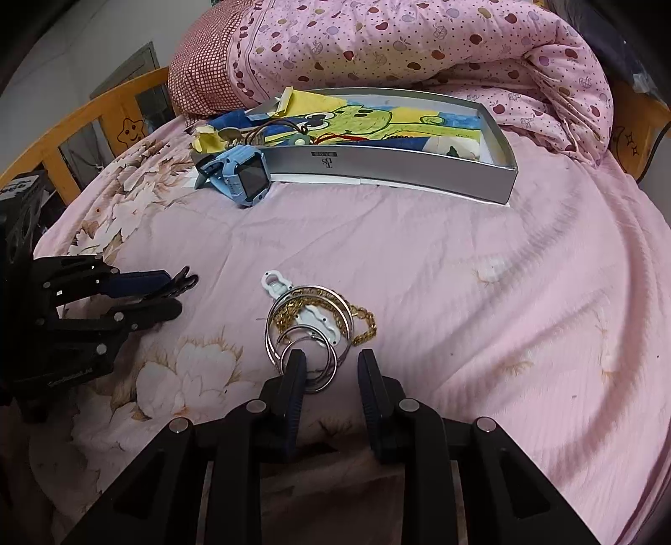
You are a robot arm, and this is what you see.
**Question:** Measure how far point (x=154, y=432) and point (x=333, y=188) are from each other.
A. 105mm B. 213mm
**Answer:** B

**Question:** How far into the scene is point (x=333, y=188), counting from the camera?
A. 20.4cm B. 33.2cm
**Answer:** A

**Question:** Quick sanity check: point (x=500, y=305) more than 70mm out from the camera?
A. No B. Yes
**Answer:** B

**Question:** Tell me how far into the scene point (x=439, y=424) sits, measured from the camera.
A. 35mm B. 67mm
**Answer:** B

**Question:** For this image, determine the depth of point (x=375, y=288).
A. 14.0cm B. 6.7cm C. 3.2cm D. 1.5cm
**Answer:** A

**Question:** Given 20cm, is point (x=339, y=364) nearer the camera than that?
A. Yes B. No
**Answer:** A

